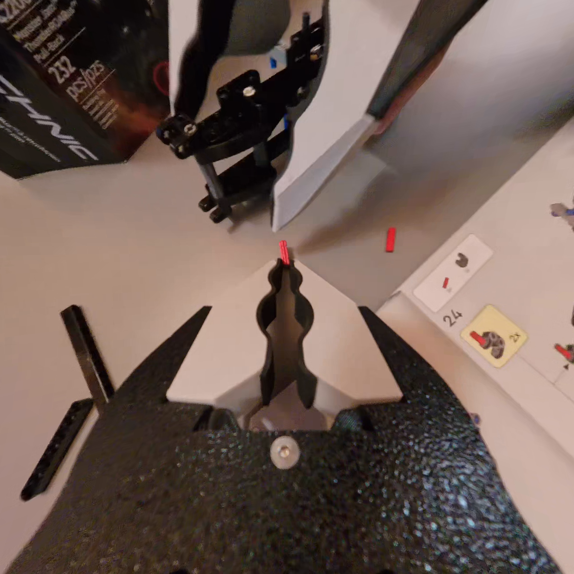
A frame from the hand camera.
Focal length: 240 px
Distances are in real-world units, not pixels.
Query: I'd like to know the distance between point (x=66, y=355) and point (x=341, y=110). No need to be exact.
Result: About 20 cm
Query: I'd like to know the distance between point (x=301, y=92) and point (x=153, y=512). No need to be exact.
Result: About 17 cm
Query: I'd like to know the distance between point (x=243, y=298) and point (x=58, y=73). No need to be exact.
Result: About 16 cm
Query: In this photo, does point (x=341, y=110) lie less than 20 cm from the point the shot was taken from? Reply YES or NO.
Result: YES
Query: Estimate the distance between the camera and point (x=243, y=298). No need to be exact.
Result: About 10 cm
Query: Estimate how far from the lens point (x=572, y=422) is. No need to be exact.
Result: About 12 cm
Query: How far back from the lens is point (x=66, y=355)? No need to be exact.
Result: About 15 cm
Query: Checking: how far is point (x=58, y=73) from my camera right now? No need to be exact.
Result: About 13 cm
